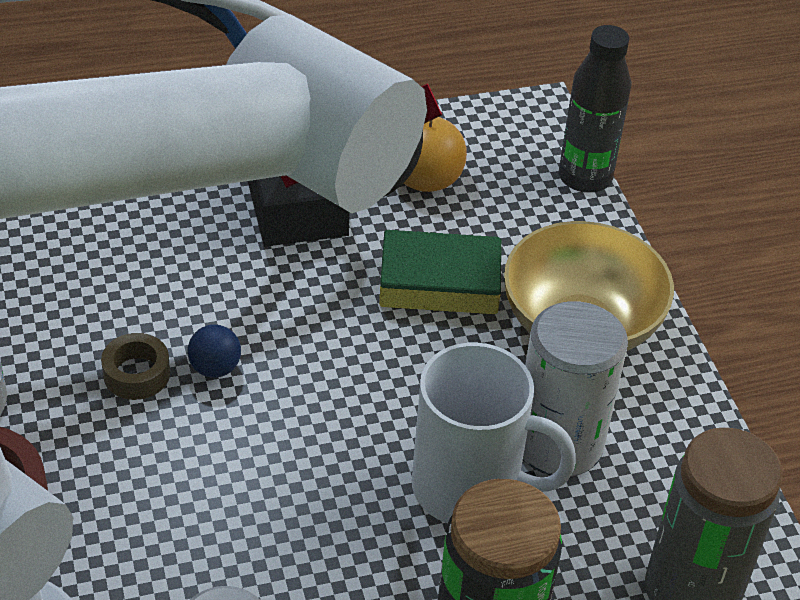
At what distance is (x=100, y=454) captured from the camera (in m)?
1.142

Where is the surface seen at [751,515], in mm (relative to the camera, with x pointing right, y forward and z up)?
(214, 972, -131)

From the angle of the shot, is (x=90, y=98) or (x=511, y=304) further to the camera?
(x=511, y=304)

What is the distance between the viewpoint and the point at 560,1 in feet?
10.298

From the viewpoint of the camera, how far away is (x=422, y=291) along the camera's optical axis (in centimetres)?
123.8

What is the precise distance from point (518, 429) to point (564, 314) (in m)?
0.091

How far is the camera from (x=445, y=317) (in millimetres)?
1250

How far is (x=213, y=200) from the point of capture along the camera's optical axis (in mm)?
1328

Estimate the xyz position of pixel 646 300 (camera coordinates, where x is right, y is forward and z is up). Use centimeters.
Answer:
(19.3, 124.8, 0.0)

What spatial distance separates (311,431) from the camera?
116.6 cm

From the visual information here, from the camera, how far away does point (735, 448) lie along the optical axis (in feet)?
3.250

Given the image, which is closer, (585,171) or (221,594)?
(221,594)

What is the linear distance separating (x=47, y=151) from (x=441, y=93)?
224.6cm

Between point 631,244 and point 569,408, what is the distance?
21.9 centimetres

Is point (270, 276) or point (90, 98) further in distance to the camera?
point (270, 276)

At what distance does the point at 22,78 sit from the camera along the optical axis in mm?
2899

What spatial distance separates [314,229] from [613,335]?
1.019 ft
